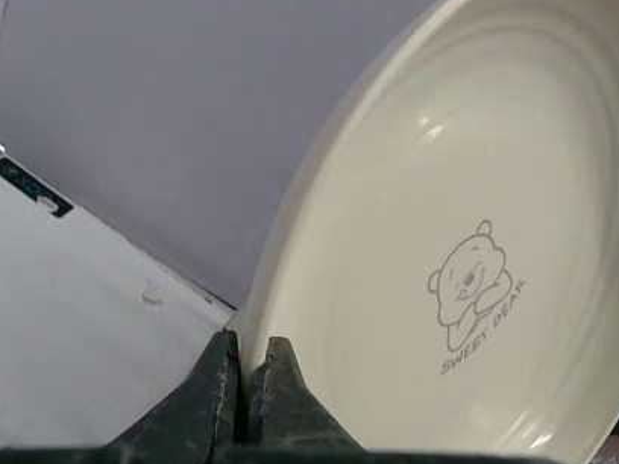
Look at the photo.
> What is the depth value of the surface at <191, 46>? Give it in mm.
I'd estimate 649 millimeters.
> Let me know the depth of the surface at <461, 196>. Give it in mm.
Close to 176 millimeters.
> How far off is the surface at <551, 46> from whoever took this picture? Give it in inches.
The camera is 6.7 inches from the surface at <551, 46>.
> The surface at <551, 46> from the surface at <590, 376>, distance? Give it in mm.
Estimated: 134 millimeters.
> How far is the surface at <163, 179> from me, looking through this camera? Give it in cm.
It's roughly 74.2 centimeters from the lens.
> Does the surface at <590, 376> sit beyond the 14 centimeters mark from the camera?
Yep.
